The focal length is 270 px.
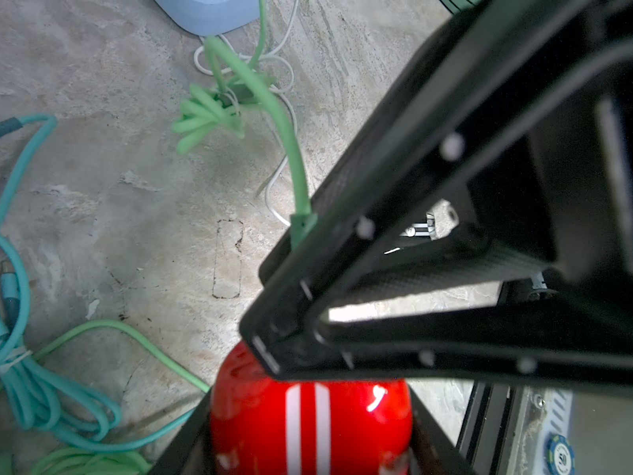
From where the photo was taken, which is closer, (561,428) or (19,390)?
(19,390)

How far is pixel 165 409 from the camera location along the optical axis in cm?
15.6

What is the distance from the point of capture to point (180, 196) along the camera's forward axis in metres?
0.188

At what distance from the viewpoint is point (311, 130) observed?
0.247 meters

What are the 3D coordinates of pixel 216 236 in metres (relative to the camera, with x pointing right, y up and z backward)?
(-0.073, 0.000, -0.191)

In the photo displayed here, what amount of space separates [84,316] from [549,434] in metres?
0.408

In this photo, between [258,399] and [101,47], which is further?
[101,47]

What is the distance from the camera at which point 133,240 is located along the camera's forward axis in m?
0.170

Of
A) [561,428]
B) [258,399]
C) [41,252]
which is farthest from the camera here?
[561,428]

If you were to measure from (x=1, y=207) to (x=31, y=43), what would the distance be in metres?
0.109

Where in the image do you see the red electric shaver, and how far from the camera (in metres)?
(305, 424), 0.063 metres

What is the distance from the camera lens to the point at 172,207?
0.605ft

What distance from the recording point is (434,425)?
0.247ft

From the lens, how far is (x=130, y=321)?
0.159 meters

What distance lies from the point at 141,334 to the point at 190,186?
0.319 ft

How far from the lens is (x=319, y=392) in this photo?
0.064m

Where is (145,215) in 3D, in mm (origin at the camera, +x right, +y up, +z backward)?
(-115, 14, -177)

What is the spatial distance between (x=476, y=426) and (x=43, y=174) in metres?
0.376
